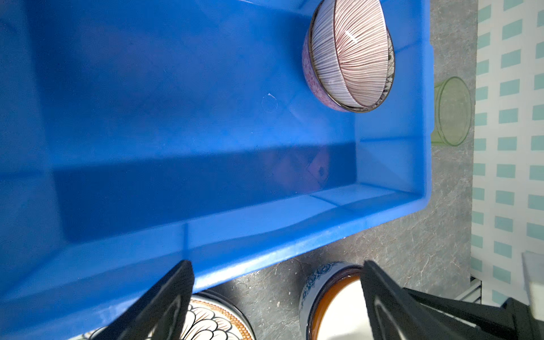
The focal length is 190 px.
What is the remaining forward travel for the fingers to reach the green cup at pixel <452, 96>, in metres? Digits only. 0.185
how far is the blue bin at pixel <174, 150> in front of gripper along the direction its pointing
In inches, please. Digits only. 4.5
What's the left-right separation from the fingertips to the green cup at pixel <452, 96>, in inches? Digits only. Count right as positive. +8.9
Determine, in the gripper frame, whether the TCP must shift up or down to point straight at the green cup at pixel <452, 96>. up
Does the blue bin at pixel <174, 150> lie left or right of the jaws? left
